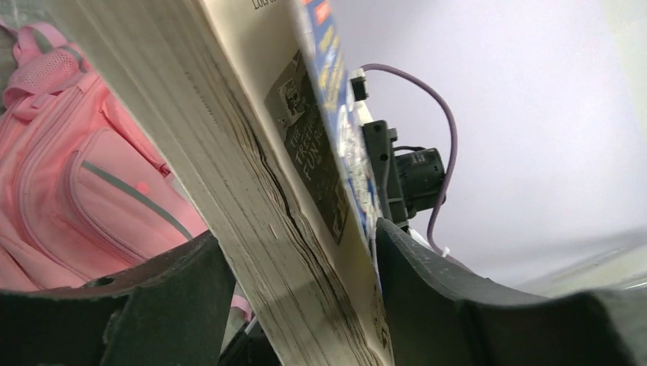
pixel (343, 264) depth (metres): 0.119
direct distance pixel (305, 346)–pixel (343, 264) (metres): 0.037
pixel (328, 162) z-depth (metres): 0.123
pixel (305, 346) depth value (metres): 0.126
